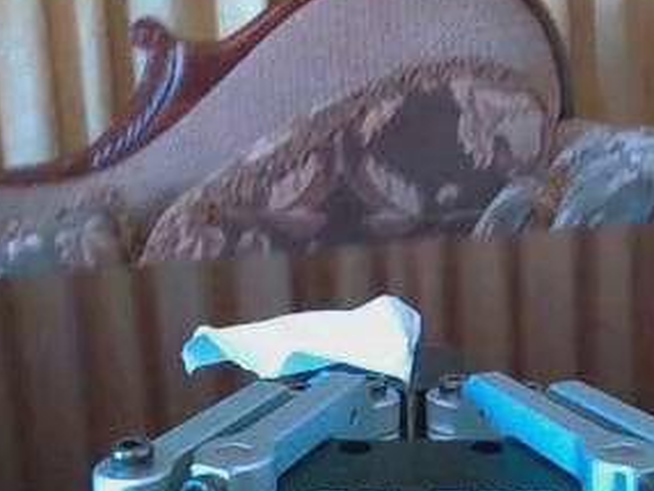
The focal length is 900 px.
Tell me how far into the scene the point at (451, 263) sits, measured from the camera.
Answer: 52 centimeters
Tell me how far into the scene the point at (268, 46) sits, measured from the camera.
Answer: 168 centimeters
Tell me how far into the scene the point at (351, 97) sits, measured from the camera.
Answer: 148 centimeters
